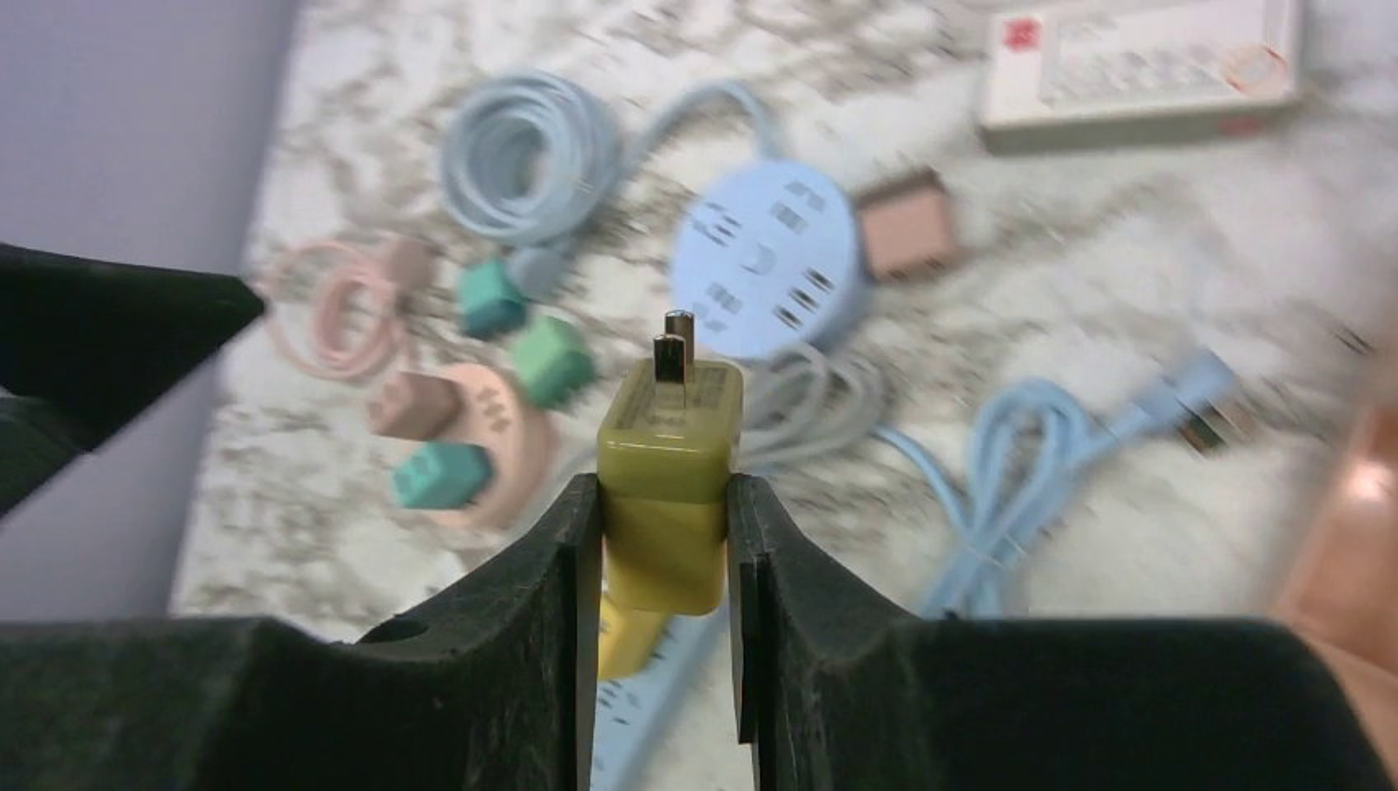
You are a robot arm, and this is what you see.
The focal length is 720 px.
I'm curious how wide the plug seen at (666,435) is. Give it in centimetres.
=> Roughly 2.6 cm
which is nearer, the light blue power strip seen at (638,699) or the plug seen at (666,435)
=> The plug
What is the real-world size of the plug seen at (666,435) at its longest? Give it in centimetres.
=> Roughly 6.4 cm
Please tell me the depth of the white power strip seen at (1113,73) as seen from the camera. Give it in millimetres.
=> Roughly 296 mm
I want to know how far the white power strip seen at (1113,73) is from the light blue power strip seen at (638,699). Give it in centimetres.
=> Roughly 36.6 cm
